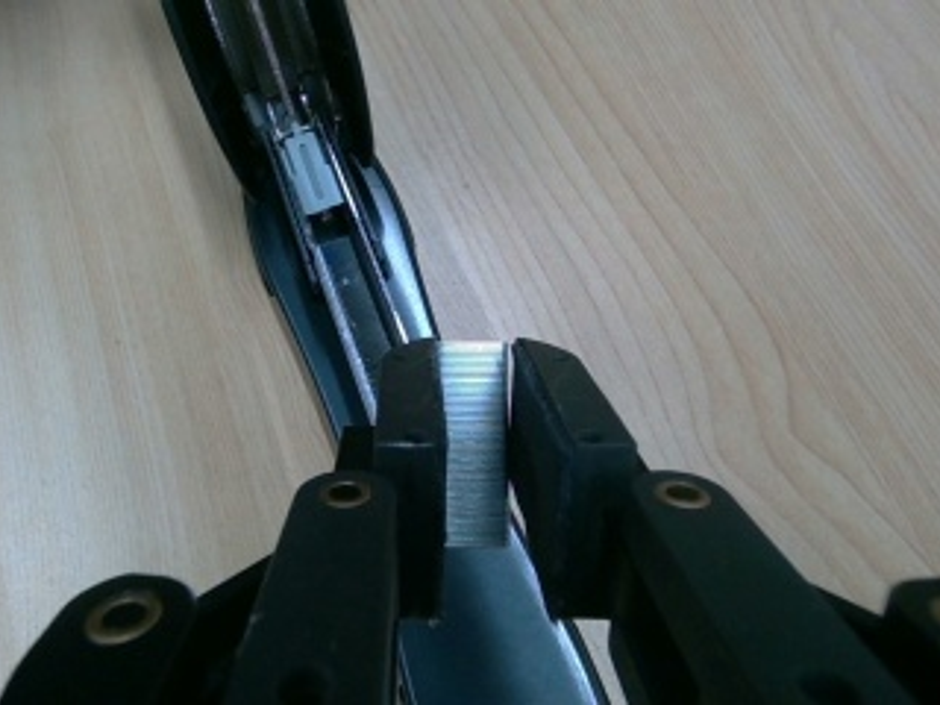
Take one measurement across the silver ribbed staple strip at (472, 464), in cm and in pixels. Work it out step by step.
Real span ≈ 3.3 cm
Edge pixels: (472, 345), (472, 544)
Apparent span = 544 − 345 = 199 px
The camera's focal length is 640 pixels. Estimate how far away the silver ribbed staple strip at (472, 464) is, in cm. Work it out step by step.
Distance = focal length × real span ÷ apparent span = 640 × 3.3 ÷ 199 = 10.6 cm
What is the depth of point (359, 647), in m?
0.051
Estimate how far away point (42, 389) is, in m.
0.214
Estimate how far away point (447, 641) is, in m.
0.168
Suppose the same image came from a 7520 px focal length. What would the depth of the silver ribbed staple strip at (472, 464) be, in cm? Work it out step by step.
Distance = focal length × real span ÷ apparent span = 7520 × 3.3 ÷ 199 = 124.7 cm
